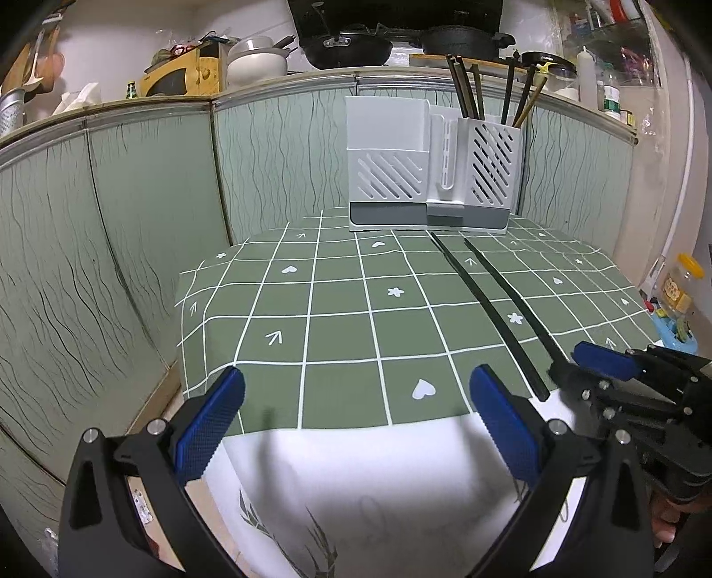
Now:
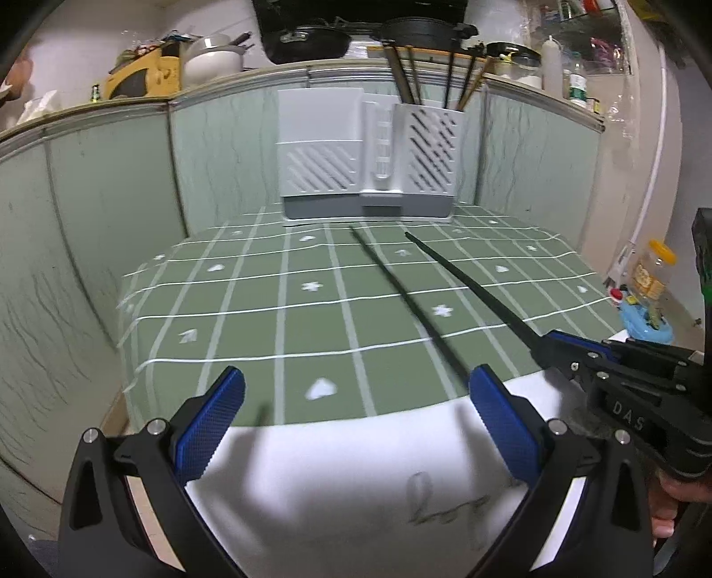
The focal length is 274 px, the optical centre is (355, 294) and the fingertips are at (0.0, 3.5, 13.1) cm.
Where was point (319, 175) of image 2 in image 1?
[387, 183]
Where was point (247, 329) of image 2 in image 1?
[332, 333]
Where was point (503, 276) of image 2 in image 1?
[559, 287]
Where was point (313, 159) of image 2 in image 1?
[382, 167]
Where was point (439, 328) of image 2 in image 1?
[513, 335]
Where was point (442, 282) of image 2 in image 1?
[502, 292]
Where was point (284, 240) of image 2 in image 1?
[356, 245]
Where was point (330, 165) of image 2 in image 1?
[398, 173]
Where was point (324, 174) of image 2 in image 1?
[392, 182]
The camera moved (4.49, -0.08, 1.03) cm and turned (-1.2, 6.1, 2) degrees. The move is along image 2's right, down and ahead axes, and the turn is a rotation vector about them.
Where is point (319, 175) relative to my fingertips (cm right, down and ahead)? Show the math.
In image 1: (387, 183)
Lens distortion: too large to triangulate
Depth ~ 31.6 cm
Right of the camera ~ -4.5 cm
Down from the camera ~ -14.8 cm
Offset = (right, down, depth) - fingertips = (-4.5, -14.8, 31.6) - (0.0, 3.5, 13.1) = (-4.5, -18.3, 18.5) cm
Is that point where the fingertips would close? no
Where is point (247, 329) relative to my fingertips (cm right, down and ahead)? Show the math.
In image 1: (332, 333)
Lens distortion: too large to triangulate
Depth ~ 18.5 cm
Right of the camera ~ -7.7 cm
Down from the camera ~ 2.5 cm
Offset = (right, down, depth) - fingertips = (-7.7, 2.5, 18.5) - (0.0, 3.5, 13.1) = (-7.7, -1.0, 5.4) cm
Is that point where the fingertips would close? no
